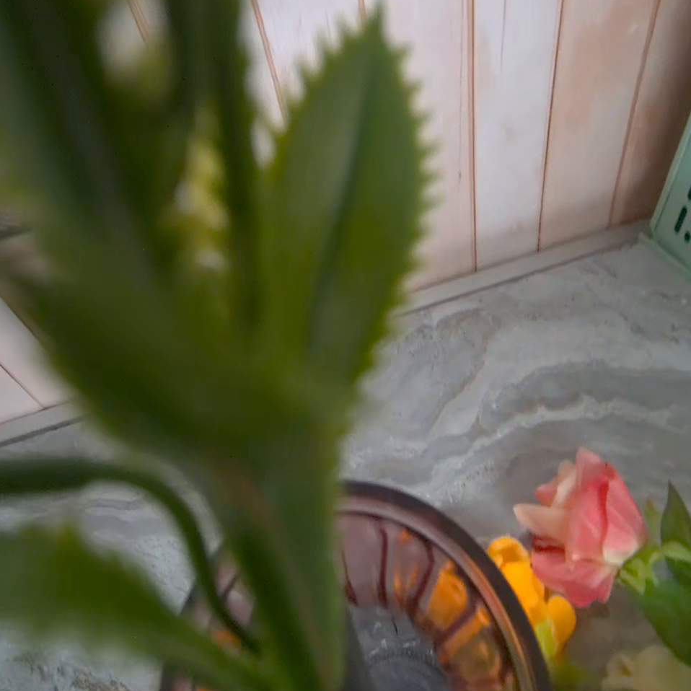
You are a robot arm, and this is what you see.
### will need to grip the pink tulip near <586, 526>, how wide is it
About 2.7 in

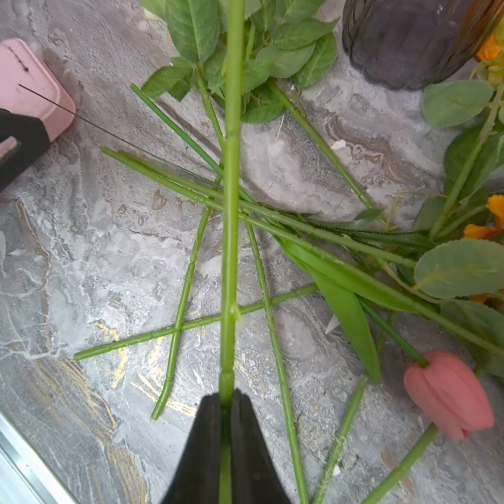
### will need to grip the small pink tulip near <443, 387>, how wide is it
About 1.4 in

